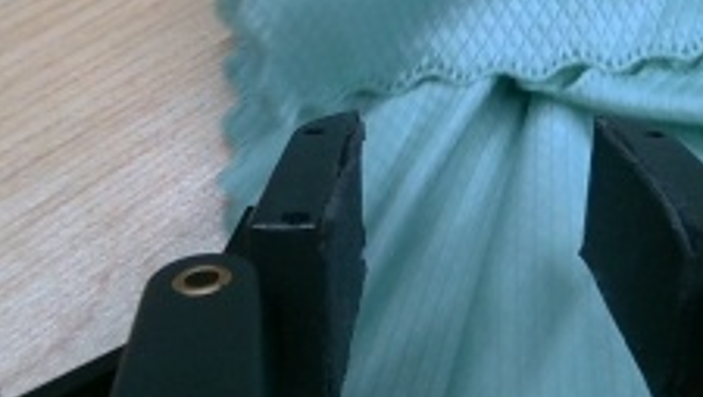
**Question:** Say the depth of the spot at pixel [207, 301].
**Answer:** About 69 millimeters.

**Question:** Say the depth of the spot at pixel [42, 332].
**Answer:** About 116 millimeters.

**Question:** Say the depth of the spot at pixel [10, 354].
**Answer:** About 114 millimeters.

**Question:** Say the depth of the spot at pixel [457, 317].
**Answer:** About 100 millimeters.

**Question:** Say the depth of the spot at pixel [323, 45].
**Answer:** About 115 millimeters.

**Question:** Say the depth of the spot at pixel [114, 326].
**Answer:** About 117 millimeters.

